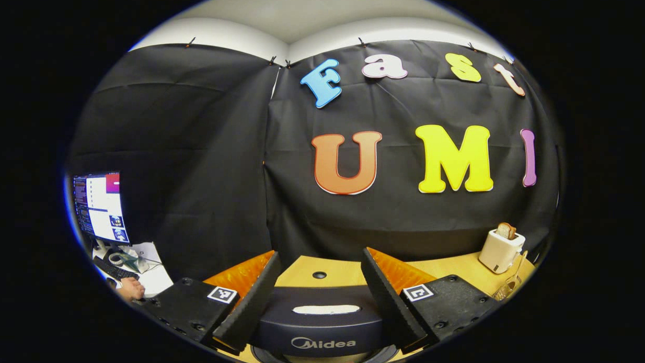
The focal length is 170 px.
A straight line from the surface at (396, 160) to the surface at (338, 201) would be 0.295 meters long.
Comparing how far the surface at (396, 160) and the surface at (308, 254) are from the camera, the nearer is the surface at (396, 160).
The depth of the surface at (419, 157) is 0.540 meters.
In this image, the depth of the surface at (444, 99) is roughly 0.455 meters.
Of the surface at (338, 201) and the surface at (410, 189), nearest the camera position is the surface at (410, 189).
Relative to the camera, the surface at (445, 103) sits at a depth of 0.457 meters.
